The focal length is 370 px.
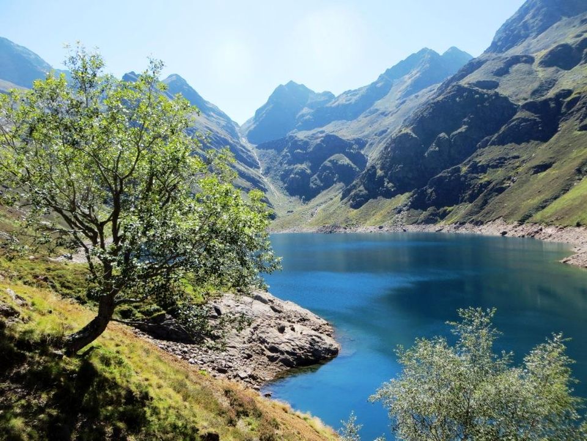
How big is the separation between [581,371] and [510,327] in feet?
70.0

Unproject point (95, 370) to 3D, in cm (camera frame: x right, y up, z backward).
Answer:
(-997, -757, -1889)

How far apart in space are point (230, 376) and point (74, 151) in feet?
119

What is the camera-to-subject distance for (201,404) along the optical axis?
23.0m

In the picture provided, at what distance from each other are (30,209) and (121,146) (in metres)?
5.51

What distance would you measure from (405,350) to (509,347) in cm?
1668

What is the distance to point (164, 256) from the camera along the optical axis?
57.2 feet

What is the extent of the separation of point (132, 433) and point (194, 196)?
37.7 feet

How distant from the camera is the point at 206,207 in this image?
60.2 feet

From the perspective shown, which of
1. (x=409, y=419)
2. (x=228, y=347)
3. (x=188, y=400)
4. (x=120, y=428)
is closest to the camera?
(x=120, y=428)

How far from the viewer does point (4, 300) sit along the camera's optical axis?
1875 centimetres

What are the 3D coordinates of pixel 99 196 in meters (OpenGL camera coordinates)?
(-10.74, 1.34, -20.73)

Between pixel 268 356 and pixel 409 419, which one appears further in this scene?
pixel 268 356

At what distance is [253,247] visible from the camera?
19.5 metres

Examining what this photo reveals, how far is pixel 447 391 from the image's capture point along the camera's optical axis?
2856 cm

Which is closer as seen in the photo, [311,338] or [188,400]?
[188,400]

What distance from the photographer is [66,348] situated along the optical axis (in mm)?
18562

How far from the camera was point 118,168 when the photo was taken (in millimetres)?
19359

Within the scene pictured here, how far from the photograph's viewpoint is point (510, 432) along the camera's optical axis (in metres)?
25.3

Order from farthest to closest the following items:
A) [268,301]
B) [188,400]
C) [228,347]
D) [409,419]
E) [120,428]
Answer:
1. [268,301]
2. [228,347]
3. [409,419]
4. [188,400]
5. [120,428]

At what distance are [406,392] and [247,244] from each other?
21187 millimetres

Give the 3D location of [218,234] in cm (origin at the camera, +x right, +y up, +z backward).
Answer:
(-364, -67, -1820)

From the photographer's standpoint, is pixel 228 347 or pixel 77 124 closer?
pixel 77 124
